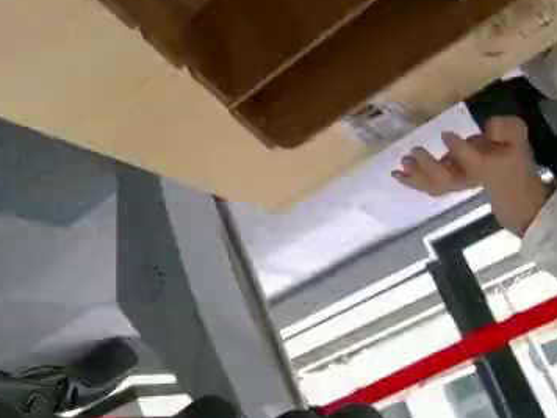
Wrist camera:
distance camera the point at 554,143
Report lengths in centimetres. Roughly is fine. Answer in JSON.
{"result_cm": 113}
In this image, is the point at 340,49 over 50 cm away from the camera? Answer in JSON.
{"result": false}
How much distance separates the camera from the point at 340,24 (centimetres)? Roughly is fine. Answer in JSON.
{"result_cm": 27}
